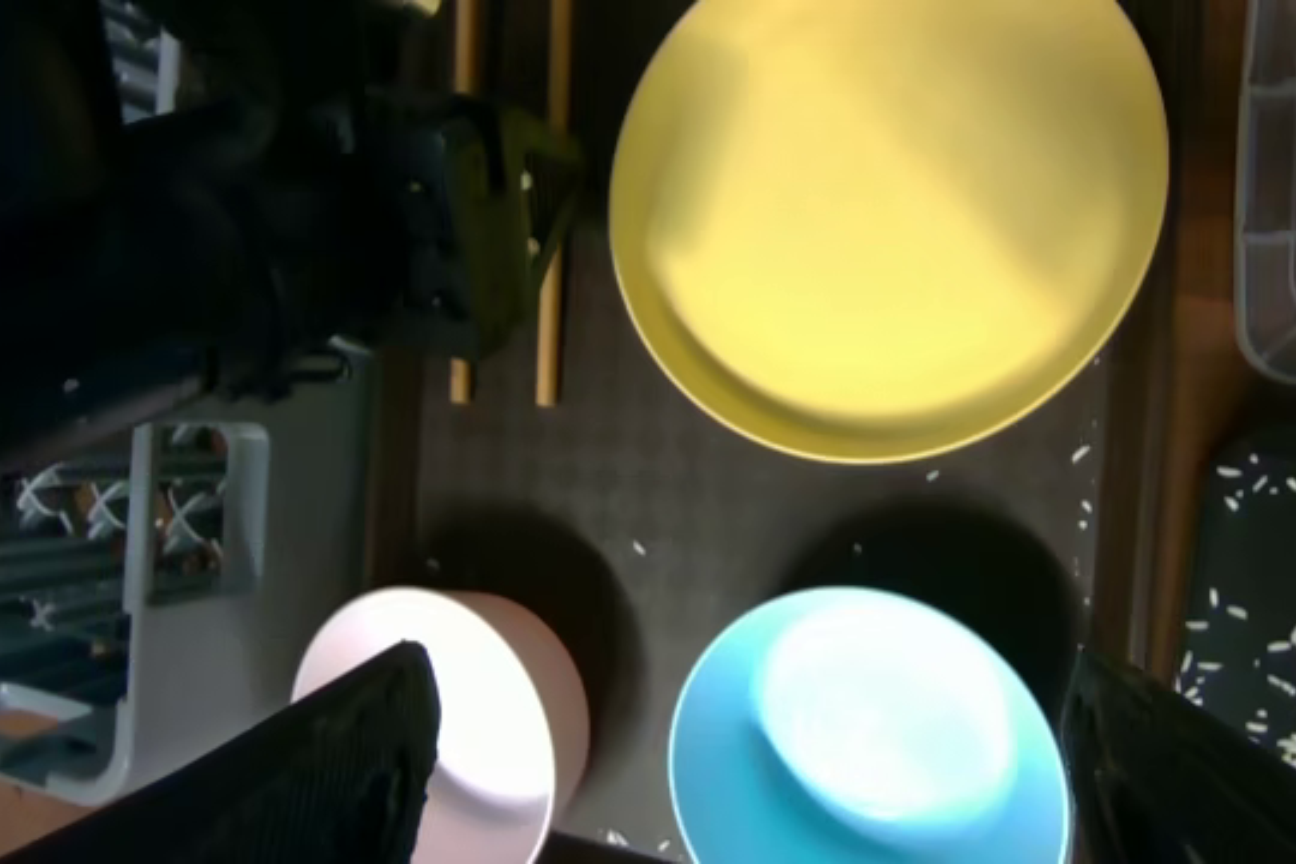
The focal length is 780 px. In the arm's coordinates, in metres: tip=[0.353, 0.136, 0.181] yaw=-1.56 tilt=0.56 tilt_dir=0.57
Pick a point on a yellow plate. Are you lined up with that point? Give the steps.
Yellow plate: pixel (896, 154)
Going straight down, the gripper lands at: (913, 549)
Gap right in the picture: about -0.004 m
Gap up in the picture: about 0.139 m
Picture right, in the arm's axes = (cos(yaw), sin(yaw)) = (cos(-1.56), sin(-1.56)) = (0.011, -1.000)
Picture up, in the arm's axes = (-sin(yaw), cos(yaw)) = (1.000, 0.011)
Move = gap right * picture right + gap up * picture up = -0.004 * (0.011, -1.000) + 0.139 * (1.000, 0.011) = (0.139, 0.006) m
Goal = tip + move = (0.353, 0.136) + (0.139, 0.006) = (0.492, 0.142) m
Length of the move = sqrt(0.139^2 + 0.006^2) = 0.139 m
Lined up (within 0.02 m)? 0.139 >= 0.02, so no
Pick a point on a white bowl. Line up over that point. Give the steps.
White bowl: pixel (490, 639)
Going straight down, the gripper lands at: (913, 549)
Gap right in the picture: about -0.140 m
Gap up in the picture: about -0.032 m
Picture right, in the arm's axes = (cos(yaw), sin(yaw)) = (cos(-1.56), sin(-1.56)) = (0.011, -1.000)
Picture up, in the arm's axes = (-sin(yaw), cos(yaw)) = (1.000, 0.011)
Move = gap right * picture right + gap up * picture up = -0.140 * (0.011, -1.000) + (-0.032) * (1.000, 0.011) = (-0.034, 0.140) m
Goal = tip + move = (0.353, 0.136) + (-0.034, 0.140) = (0.319, 0.276) m
Length of the move = sqrt((-0.034)^2 + 0.140^2) = 0.144 m
Already lined up (within 0.02 m)? 0.144 >= 0.02, so no
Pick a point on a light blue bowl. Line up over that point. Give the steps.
Light blue bowl: pixel (757, 812)
Going straight down, the gripper lands at: (913, 549)
Gap right in the picture: about -0.052 m
Gap up in the picture: about -0.091 m
Picture right, in the arm's axes = (cos(yaw), sin(yaw)) = (cos(-1.56), sin(-1.56)) = (0.011, -1.000)
Picture up, in the arm's axes = (-sin(yaw), cos(yaw)) = (1.000, 0.011)
Move = gap right * picture right + gap up * picture up = -0.052 * (0.011, -1.000) + (-0.091) * (1.000, 0.011) = (-0.092, 0.051) m
Goal = tip + move = (0.353, 0.136) + (-0.092, 0.051) = (0.261, 0.187) m
Length of the move = sqrt((-0.092)^2 + 0.051^2) = 0.105 m
Already lined up (within 0.02 m)? 0.105 >= 0.02, so no
